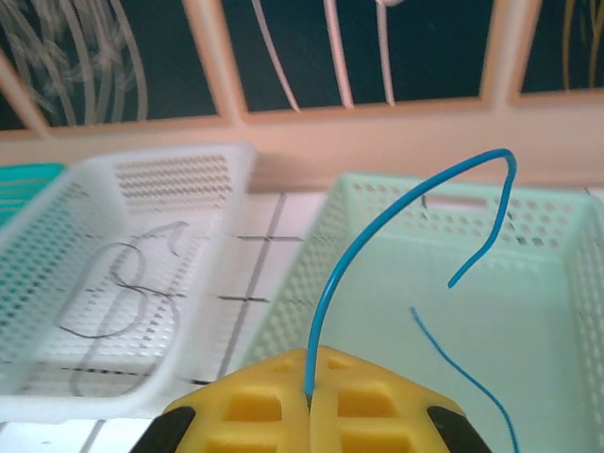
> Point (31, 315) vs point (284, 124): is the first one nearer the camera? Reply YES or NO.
YES
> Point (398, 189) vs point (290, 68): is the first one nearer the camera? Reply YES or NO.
YES
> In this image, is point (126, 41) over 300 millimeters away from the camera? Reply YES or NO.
YES
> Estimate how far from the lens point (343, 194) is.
432 millimeters
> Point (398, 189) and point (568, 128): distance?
248 millimeters
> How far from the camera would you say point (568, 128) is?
463 millimeters
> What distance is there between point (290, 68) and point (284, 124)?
79 millimeters
